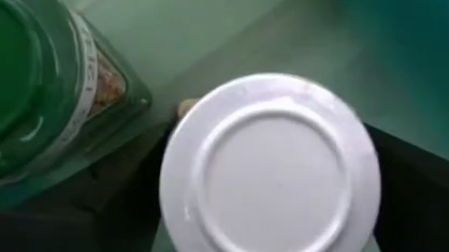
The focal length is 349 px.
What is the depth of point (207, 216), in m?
0.07
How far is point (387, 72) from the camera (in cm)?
18.7
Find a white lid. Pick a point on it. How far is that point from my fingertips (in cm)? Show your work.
Where the fingertips would meet: at (259, 136), depth ~ 11.0 cm
White lid: at (270, 168), depth ~ 7.1 cm
Ahead = object depth - fingertip depth = 7.1 - 11.0 = -3.9 cm
Right of the fingertips ~ -0.1 cm
Down from the fingertips ~ 0.0 cm
Straight-line distance = sqrt(ahead**2 + right**2 + down**2) = sqrt((-3.9)**2 + (-0.1)**2 + 0.0**2) = 3.9 cm
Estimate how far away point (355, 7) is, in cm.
18.9
